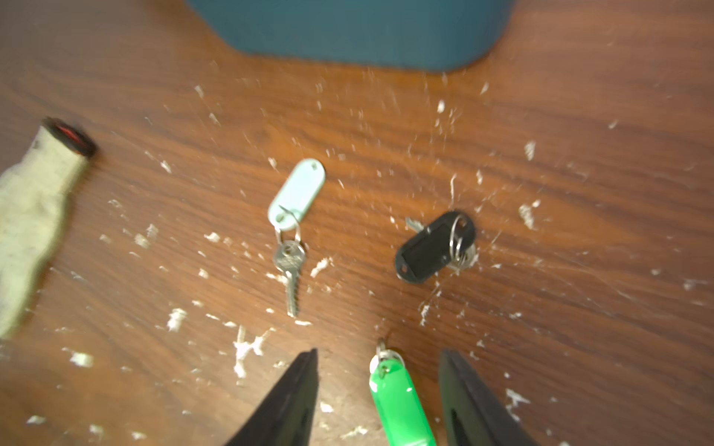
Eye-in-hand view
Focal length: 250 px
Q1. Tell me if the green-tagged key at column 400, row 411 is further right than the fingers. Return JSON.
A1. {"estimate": true}

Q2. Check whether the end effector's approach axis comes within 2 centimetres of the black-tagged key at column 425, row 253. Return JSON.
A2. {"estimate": false}

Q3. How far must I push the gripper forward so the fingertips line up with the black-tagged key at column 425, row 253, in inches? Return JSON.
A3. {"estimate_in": 2.2}

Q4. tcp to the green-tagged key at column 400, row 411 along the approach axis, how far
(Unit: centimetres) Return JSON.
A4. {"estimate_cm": 1.0}

